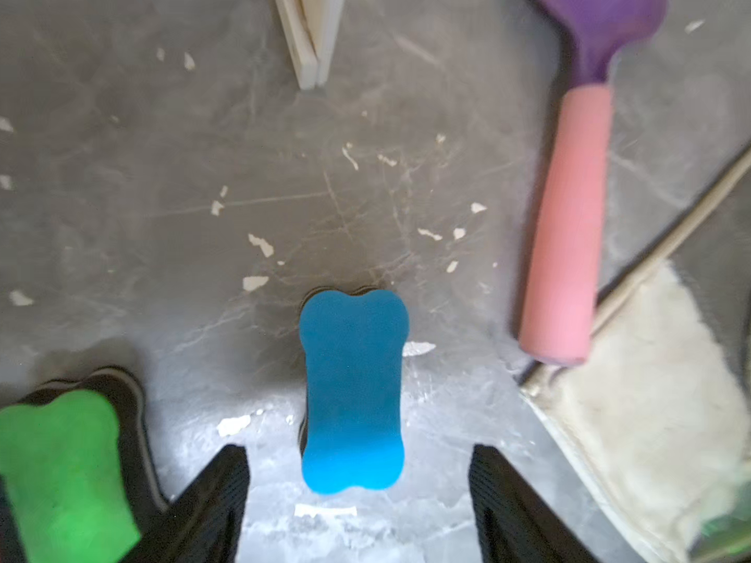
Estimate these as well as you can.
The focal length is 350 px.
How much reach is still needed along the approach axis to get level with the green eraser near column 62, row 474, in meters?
0.011 m
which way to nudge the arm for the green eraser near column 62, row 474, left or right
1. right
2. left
2
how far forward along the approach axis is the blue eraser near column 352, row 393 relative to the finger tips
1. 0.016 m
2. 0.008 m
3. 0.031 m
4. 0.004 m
3
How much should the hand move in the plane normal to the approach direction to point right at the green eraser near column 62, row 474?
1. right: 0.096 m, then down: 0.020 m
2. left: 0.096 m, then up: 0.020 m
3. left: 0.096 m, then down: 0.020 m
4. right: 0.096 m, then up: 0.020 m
3
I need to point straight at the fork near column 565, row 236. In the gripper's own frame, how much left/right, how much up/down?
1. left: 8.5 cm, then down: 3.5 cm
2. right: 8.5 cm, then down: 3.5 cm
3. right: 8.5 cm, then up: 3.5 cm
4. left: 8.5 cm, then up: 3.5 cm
3
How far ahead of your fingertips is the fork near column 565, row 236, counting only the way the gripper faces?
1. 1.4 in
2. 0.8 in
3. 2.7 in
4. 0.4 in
3
